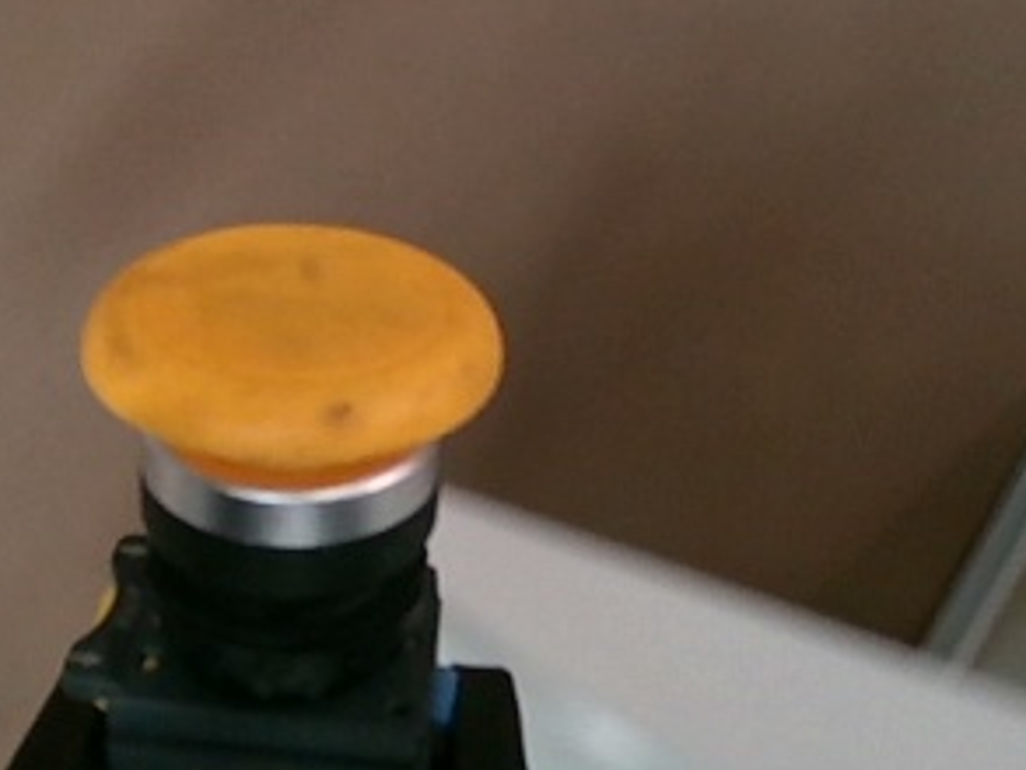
Query: Quick check: width of the orange cap, in cm?
Result: 4.1
